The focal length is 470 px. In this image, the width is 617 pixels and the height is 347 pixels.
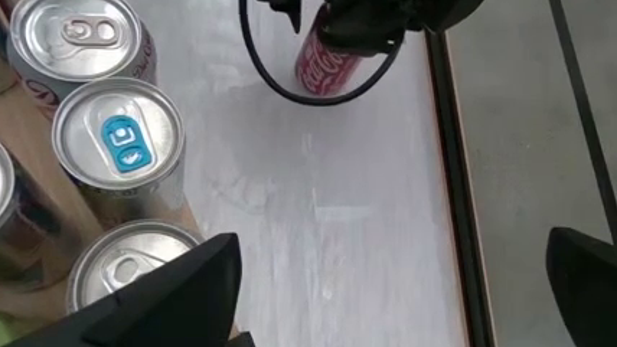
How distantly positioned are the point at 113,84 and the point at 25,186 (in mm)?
55

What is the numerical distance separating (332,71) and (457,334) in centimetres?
31.8

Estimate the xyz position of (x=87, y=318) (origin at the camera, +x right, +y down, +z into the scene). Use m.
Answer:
(-0.030, 0.020, 0.067)

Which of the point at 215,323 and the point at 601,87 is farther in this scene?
the point at 601,87

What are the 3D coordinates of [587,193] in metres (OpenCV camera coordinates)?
(1.080, 0.078, 1.719)

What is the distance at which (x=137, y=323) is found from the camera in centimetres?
6.5

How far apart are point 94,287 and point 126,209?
0.124ft

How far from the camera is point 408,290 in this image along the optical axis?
50.9 centimetres

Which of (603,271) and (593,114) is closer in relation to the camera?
(603,271)

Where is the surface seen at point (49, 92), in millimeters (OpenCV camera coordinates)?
(-118, -37, 224)

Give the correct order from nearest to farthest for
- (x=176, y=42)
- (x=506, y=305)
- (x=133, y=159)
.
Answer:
1. (x=133, y=159)
2. (x=176, y=42)
3. (x=506, y=305)

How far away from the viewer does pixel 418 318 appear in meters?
0.501

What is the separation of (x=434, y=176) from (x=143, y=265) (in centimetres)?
42.9

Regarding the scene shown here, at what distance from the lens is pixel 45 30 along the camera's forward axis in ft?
0.731

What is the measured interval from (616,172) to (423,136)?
1645 mm

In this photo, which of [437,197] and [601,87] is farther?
[601,87]

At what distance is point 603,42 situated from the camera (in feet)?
6.689

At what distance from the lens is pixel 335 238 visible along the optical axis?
50.8 centimetres

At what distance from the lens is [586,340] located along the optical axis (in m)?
0.087

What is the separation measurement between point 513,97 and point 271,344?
64.56 inches

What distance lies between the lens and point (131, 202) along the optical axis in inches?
8.30

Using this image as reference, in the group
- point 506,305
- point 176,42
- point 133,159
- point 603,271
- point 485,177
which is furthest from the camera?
point 485,177

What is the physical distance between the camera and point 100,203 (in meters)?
0.212
